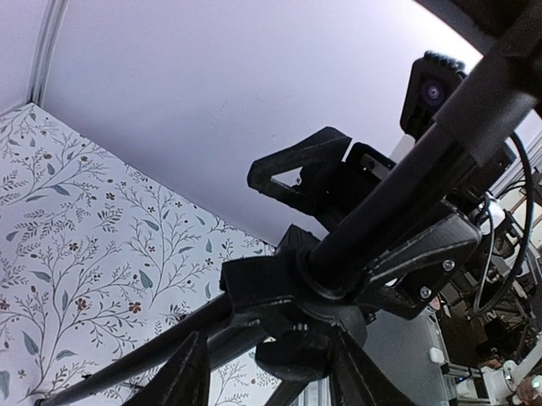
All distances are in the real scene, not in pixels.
[INFO] Euclidean distance the spot at (251, 193) to the spot at (246, 31): 0.319 metres
[INFO] relative depth the spot at (323, 37) wrt the spot at (376, 240): 0.332 metres
[INFO] the spot at (251, 193) distance from viewpoint: 0.600 metres
[INFO] camera depth of the spot at (246, 31): 0.428 metres
[INFO] the spot at (449, 123) depth (from camera): 0.070 metres
